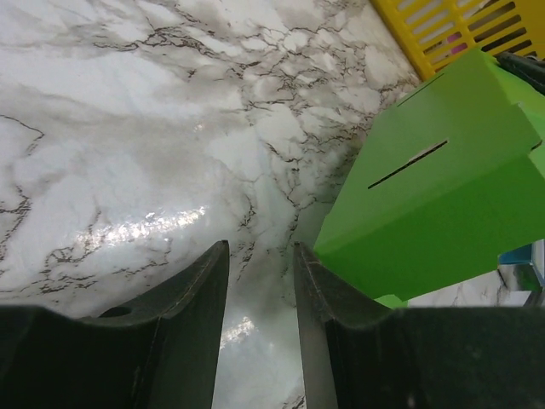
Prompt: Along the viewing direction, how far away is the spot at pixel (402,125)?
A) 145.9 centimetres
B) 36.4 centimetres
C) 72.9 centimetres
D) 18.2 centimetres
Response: D

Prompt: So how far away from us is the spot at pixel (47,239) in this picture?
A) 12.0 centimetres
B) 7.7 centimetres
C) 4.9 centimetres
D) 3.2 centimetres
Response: A

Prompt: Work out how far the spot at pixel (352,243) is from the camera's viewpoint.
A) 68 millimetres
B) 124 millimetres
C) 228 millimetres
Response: B

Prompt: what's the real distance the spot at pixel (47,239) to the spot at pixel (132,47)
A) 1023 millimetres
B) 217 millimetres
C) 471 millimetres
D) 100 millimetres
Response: D

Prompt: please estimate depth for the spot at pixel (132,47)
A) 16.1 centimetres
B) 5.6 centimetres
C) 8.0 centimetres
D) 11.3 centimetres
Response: A

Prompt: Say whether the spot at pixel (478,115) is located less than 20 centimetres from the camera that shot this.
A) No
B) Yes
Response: B

